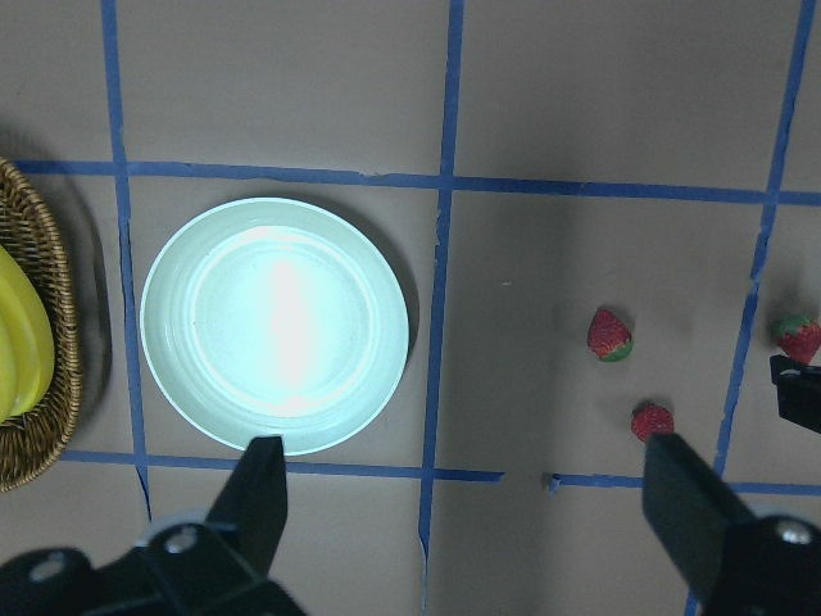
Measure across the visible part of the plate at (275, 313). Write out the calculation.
Physical span ~ 19.8 cm
Opposite edges: (141, 309), (407, 341)
Span in the image = sqrt((407 - 141)**2 + (341 - 309)**2) = 268 px
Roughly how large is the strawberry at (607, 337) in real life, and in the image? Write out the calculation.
Physical span ~ 3.6 cm
Opposite edges: (592, 321), (626, 356)
Span in the image = sqrt((626 - 592)**2 + (356 - 321)**2) = 49 px
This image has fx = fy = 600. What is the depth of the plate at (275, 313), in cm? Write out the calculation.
Depth = focal length * physical span / span in the image = 600 * 19.8 / 268 = 44.3 cm
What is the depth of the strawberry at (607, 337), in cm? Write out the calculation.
Depth = focal length * physical span / span in the image = 600 * 3.6 / 49 = 44.1 cm
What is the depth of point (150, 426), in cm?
48.8
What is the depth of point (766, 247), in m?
0.447
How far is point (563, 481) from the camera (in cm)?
49.8
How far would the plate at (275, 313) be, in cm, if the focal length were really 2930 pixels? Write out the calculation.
Depth = focal length * physical span / span in the image = 2930 * 19.8 / 268 = 216.5 cm
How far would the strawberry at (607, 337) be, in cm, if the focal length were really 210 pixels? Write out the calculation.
Depth = focal length * physical span / span in the image = 210 * 3.6 / 49 = 15.4 cm
